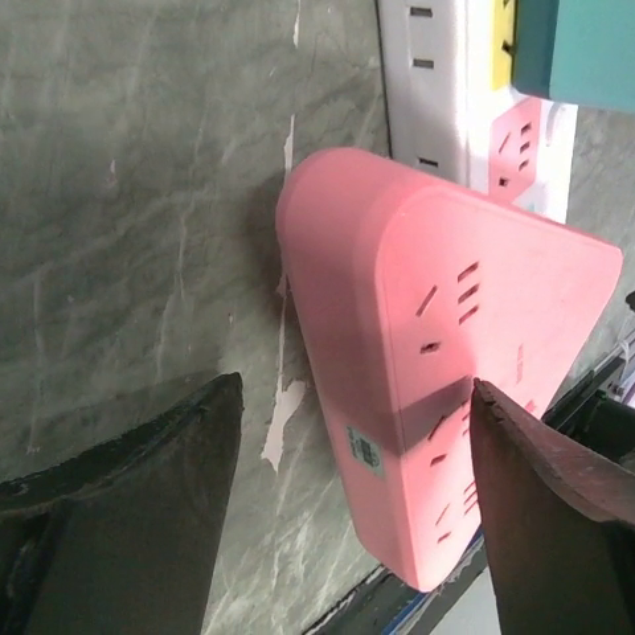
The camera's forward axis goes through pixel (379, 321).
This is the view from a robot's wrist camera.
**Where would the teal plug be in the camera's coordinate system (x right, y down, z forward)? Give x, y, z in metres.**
(0.059, -0.068, 0.145)

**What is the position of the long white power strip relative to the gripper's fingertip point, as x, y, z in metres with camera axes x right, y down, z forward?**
(0.038, -0.072, 0.020)

